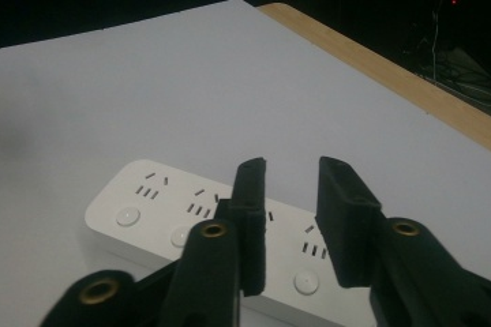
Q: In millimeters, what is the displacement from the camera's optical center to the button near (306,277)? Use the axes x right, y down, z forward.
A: (28, 69, 180)
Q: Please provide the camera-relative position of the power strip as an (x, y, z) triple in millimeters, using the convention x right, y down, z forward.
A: (-74, 26, 213)
